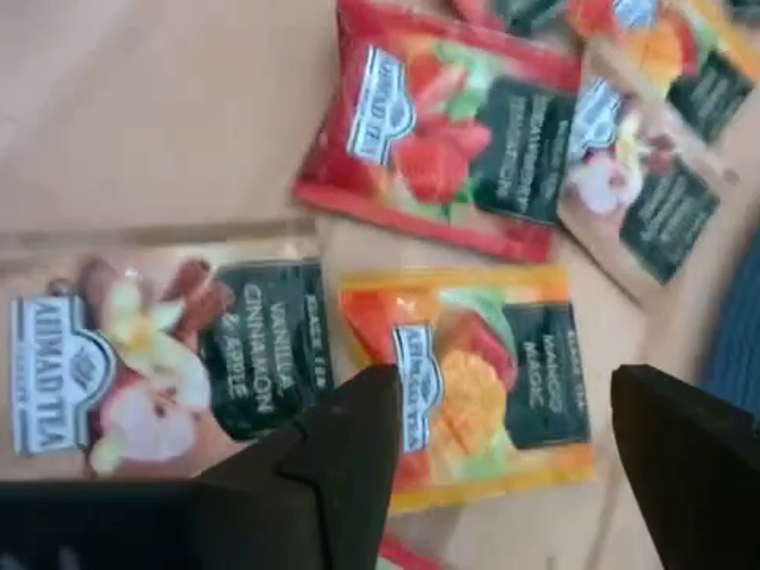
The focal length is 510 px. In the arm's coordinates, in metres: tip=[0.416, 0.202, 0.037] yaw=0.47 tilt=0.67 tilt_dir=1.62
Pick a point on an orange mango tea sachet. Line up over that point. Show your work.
Orange mango tea sachet: pixel (478, 385)
Where the gripper would land: (453, 384)
Error right in the image ≈ 0.008 m
Error up in the image ≈ 0.000 m
Image right, in the arm's axes = (cos(yaw), sin(yaw)) = (cos(0.47), sin(0.47)) = (0.892, 0.453)
Image up, in the arm's axes = (-sin(yaw), cos(yaw)) = (-0.453, 0.892)
Move = error right × image right + error up × image up = 0.008 × (0.892, 0.453) + 0.000 × (-0.453, 0.892) = (0.007, 0.004) m
New position = tip + move = (0.416, 0.202) + (0.007, 0.004) = (0.423, 0.206) m
Distance to move = √(0.007² + 0.004²) = 0.008 m
Lined up to begin with (within 0.02 m)? 0.008 < 0.02, so yes
